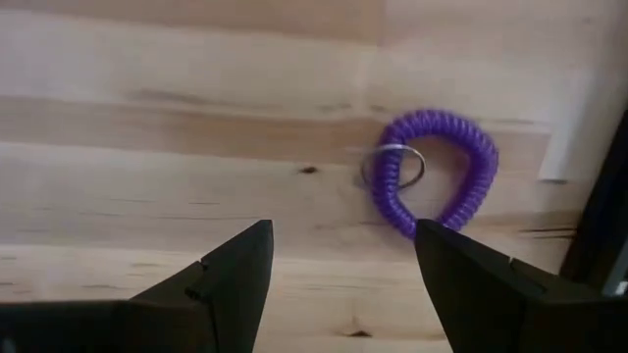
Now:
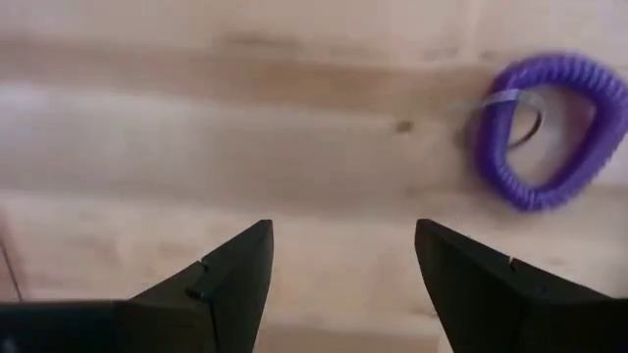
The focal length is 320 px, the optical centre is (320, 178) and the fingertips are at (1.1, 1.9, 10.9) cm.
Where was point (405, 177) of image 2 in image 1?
[315, 215]
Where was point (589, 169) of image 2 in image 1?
[470, 205]
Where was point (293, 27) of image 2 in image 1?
[201, 87]
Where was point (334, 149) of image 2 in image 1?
[249, 191]
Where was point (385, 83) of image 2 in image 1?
[289, 134]
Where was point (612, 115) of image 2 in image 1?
[483, 161]
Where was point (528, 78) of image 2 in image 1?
[411, 129]
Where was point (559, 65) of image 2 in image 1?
[434, 118]
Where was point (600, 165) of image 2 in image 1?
[478, 202]
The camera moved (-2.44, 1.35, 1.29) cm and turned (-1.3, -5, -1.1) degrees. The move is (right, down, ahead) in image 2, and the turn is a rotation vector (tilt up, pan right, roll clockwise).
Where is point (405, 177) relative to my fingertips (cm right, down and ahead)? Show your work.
Match in image 1: (315, 215)
Lens distortion: small
With the camera's turn undone = (315, 215) rotated by (1.3, 5, 1.1) degrees = (342, 208)
Shift in x = 342 − 405 = -63 px
Pixels from centre = 342 − 320 = 22 px
Depth = (focal length × move right − pixels from centre × move ahead) / shift = (320 × (-2.44) − 22 × 1.29) / (-63) = (-780.8 − 28.38) / (-63) = -809.18 / (-63) = 12.8 cm
Right of the camera = (x − centre x) × depth / focal length = (405 − 320) × 12.8 / 320 = 3.4 cm
Down from the camera = (y − centre y) × depth / focal length = (177 − 178) × 12.8 / 320 = 0.0 cm
Offset = (right, down, depth) − fingertips = (3.4, 0.0, 12.8) − (1.1, 1.9, 10.9) = (2.3, -1.9, 1.9) cm
Between the fingers? no
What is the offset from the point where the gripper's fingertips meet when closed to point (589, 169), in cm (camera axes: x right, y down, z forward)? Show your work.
Match in image 1: (470, 205)
Lens distortion: small
With the camera's turn undone = (470, 205) rotated by (1.3, 5, 1.1) degrees = (505, 202)
Shift in x = 505 − 589 = -84 px
Pixels from centre = 505 − 320 = 185 px
Depth = (focal length × move right − pixels from centre × move ahead) / shift = (320 × (-2.44) − 185 × 1.29) / (-84) = (-780.8 − 238.65) / (-84) = -1019.45 / (-84) = 12.1 cm
Right of the camera = (x − centre x) × depth / focal length = (589 − 320) × 12.1 / 320 = 10.2 cm
Down from the camera = (y − centre y) × depth / focal length = (169 − 178) × 12.1 / 320 = -0.3 cm
Offset = (right, down, depth) − fingertips = (10.2, -0.3, 12.1) − (1.1, 1.9, 10.9) = (9.1, -2.2, 1.2) cm
Between the fingers? no
